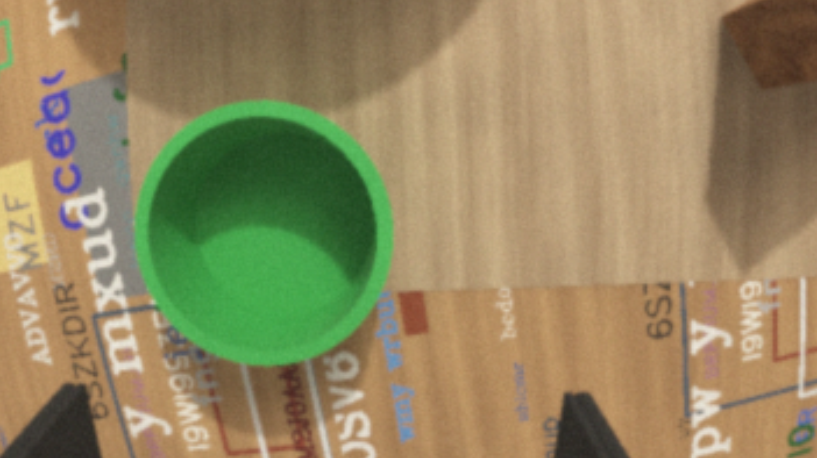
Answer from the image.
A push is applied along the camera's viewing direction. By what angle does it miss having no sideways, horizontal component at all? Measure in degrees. approx. 6°
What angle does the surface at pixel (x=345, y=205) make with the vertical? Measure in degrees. approx. 90°
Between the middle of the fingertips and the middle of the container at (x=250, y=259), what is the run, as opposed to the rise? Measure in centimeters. approx. 4 cm
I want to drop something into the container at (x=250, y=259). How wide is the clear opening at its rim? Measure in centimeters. approx. 5 cm
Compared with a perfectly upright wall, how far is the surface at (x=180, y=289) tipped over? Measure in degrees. approx. 3°
